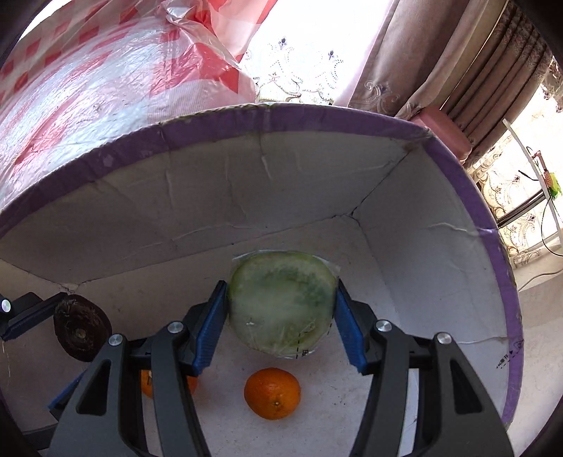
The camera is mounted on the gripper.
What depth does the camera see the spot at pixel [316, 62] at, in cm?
68.6 centimeters
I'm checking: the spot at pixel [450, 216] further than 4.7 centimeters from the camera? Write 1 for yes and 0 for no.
1
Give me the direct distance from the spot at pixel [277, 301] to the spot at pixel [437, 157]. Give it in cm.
12.3 centimeters
